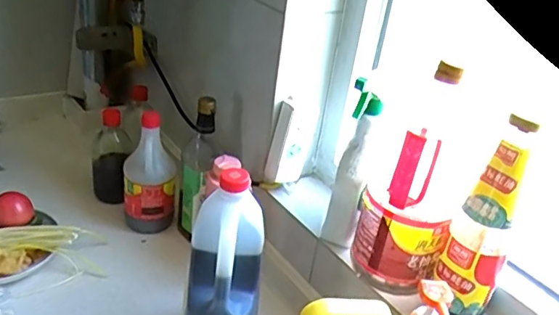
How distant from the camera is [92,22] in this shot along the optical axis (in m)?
1.276

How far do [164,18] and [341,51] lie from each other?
49.5cm

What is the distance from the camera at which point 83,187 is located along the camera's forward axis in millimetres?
1032

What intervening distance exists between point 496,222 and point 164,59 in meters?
0.840

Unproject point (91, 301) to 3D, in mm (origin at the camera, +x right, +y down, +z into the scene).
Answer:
(-279, 214, 773)

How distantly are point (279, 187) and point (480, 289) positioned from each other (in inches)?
13.72

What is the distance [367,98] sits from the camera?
64.8cm

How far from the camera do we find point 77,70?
1.362 meters

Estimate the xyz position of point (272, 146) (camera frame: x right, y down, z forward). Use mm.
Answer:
(-11, -17, 808)

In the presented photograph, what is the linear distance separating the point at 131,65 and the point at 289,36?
0.700 meters

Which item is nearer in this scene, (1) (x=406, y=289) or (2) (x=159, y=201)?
(1) (x=406, y=289)

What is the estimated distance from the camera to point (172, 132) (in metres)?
1.262

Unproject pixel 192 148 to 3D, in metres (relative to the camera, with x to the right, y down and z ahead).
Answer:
(-0.143, -0.015, 0.859)

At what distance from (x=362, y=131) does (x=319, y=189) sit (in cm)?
21.5

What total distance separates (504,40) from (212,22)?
1.754 feet

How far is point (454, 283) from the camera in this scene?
610 mm

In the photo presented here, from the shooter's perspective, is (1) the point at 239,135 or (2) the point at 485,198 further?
(1) the point at 239,135

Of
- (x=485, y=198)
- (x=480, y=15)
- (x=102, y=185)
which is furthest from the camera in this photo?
(x=102, y=185)

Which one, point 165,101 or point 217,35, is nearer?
point 217,35

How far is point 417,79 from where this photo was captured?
0.836 metres

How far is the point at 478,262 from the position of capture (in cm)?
58.7

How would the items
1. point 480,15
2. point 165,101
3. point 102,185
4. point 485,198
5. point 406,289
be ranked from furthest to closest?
point 165,101 → point 102,185 → point 480,15 → point 406,289 → point 485,198

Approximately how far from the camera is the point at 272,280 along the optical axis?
0.869 m
